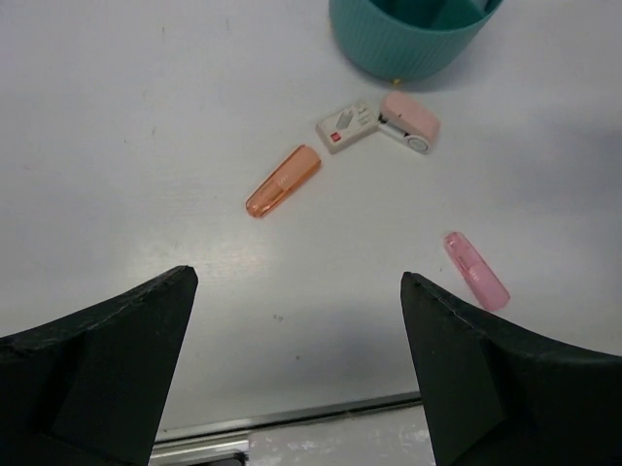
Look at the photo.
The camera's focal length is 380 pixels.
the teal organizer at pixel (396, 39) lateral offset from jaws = 0.075m to the right.
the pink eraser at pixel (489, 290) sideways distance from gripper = 0.176m to the right.
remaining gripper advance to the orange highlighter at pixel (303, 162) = 0.199m.
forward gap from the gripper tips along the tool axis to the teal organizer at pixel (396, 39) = 0.248m.
